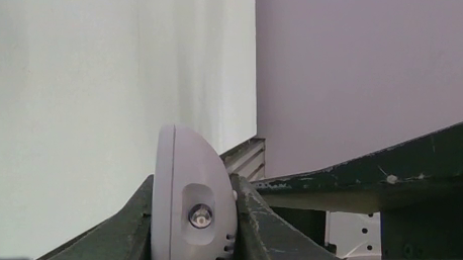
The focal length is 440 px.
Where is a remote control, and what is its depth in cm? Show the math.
Pixel: (192, 239)
Edge pixels: (150, 226), (235, 230)
Size in pixels = sqrt((235 - 150)^2 + (230 - 226)^2) = 85 px
Physical size: about 2.0 cm
Distance from the camera = focal length * physical size / size in pixels = 440 * 2.0 / 85 = 10.4 cm
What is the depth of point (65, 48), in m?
0.283
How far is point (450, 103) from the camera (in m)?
0.713
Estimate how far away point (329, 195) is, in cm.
17.2
